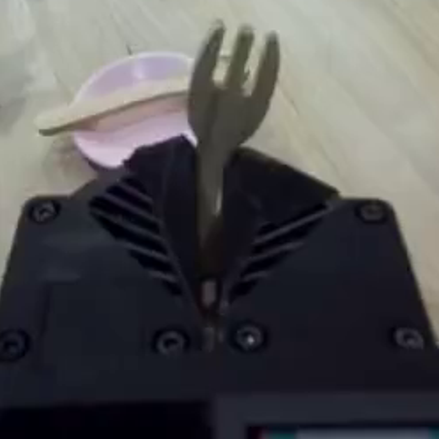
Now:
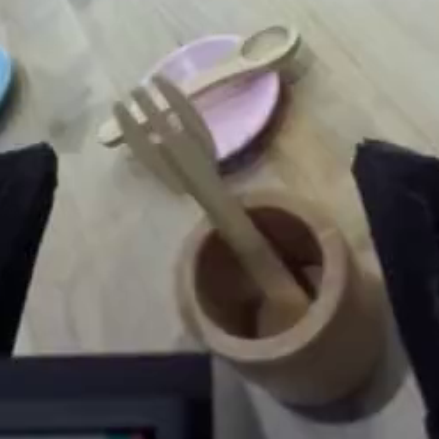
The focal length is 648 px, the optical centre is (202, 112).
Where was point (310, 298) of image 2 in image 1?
hidden
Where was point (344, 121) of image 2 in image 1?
[276, 155]
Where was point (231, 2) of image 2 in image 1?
[185, 25]
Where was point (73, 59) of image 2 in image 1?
[18, 44]
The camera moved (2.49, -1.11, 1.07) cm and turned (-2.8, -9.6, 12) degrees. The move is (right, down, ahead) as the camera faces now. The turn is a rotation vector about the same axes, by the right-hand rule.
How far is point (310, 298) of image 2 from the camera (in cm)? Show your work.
Same point in image 1: hidden, so can't triangulate
Depth by eye ≈ 22.9 cm
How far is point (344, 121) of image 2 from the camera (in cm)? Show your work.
Same point in image 1: (276, 155)
Lens distortion: small
Without the rotation = (276, 155) rotated by (2.8, 9.6, -12) degrees = (393, 96)
Parallax in x = 393 − 344 = 49 px
Pixels from centre = 393 − 202 = 191 px
Depth = (focal length × move right − pixels from centre × move ahead) ÷ parallax = (648 × 2.49 − 191 × 1.07) ÷ 49 = (1613.52 − 204.37) ÷ 49 = 1409.15 ÷ 49 = 28.8 cm
